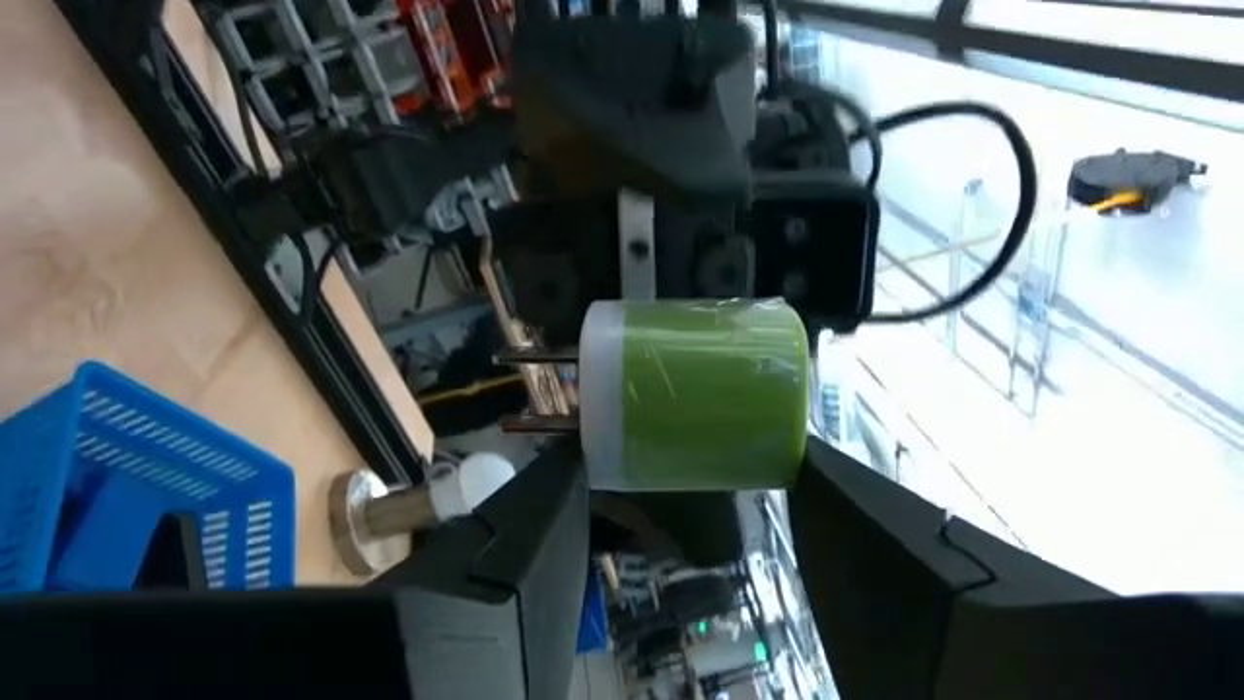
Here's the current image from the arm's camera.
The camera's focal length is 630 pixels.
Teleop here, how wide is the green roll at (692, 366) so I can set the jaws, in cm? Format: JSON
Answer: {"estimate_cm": 3.5}
